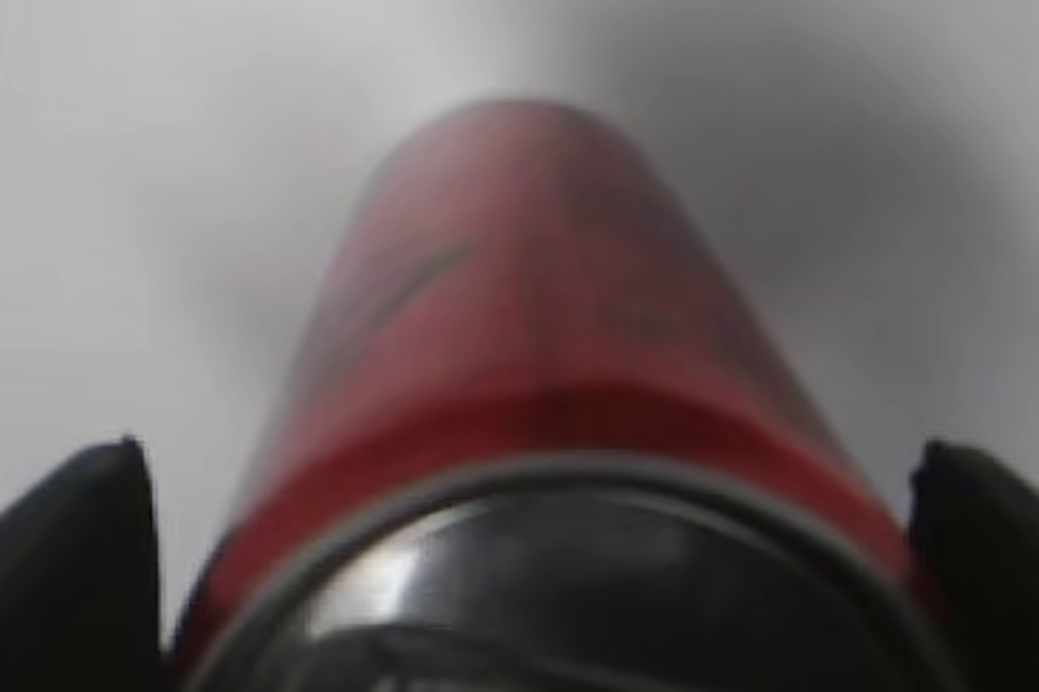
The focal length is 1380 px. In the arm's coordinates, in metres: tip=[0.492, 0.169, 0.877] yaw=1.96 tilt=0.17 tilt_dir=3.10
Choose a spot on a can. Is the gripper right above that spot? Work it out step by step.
Can: at (557, 611)
Going straight down, the gripper lands at: (530, 559)
Error right in the image ≈ 0.000 m
Error up in the image ≈ 0.012 m (as if seen from straight overhead; perspective puts the point's pixel below the landing spot)
Image right, in the arm's axes = (cos(yaw), sin(yaw)) = (cos(1.96), sin(1.96)) = (-0.379, 0.925)
Image up, in the arm's axes = (-sin(yaw), cos(yaw)) = (-0.925, -0.379)
Move = error right × image right + error up × image up = 0.000 × (-0.379, 0.925) + 0.012 × (-0.925, -0.379) = (-0.011, -0.005) m
Goal = tip + move = (0.492, 0.169) + (-0.011, -0.005) = (0.481, 0.164) m
Length of the move = √((-0.011)² + (-0.005)²) = 0.012 m
Lined up (within 0.02 m)? 0.012 < 0.02, so yes
